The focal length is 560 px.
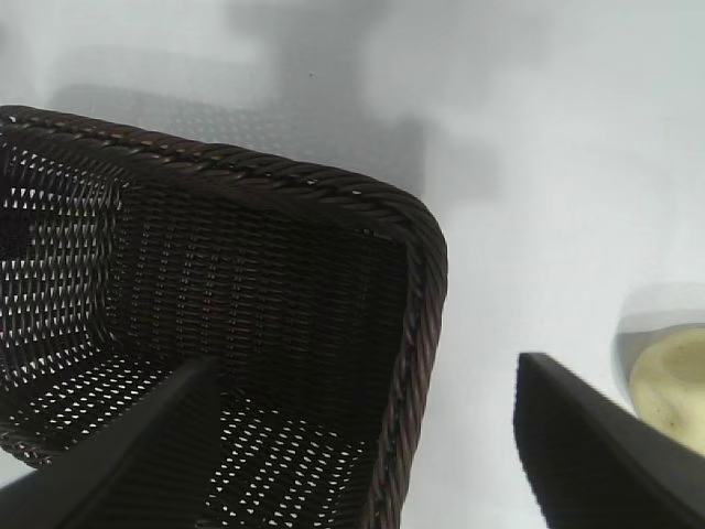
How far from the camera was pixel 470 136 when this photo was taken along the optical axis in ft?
1.05

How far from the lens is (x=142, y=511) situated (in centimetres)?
8.5

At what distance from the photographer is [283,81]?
360mm

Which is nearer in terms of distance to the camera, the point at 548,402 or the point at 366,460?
the point at 548,402

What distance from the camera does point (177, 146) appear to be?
273mm

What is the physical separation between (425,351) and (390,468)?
0.05 m

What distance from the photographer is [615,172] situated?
0.30m

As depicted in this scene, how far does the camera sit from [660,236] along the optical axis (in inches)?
11.41

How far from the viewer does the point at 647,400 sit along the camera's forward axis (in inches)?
11.04

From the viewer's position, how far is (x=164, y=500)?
0.309ft

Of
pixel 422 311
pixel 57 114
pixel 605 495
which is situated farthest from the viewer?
pixel 57 114

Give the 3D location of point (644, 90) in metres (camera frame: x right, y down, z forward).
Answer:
(0.147, -0.081, 0.291)

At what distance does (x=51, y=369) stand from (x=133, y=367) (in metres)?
0.05

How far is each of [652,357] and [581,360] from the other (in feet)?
0.12

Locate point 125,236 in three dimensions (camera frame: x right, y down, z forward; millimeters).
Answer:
(-164, -11, 408)

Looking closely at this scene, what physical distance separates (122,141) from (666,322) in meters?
0.29

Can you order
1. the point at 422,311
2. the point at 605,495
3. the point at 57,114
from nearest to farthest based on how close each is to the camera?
the point at 605,495, the point at 422,311, the point at 57,114

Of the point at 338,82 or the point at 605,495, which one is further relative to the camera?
the point at 338,82

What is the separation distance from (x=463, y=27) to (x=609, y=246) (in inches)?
5.71

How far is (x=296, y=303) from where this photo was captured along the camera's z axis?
1.187ft

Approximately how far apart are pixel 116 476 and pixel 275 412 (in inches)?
11.89

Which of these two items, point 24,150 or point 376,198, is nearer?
point 376,198

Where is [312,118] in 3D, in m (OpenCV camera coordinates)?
(-0.026, -0.083, 0.353)
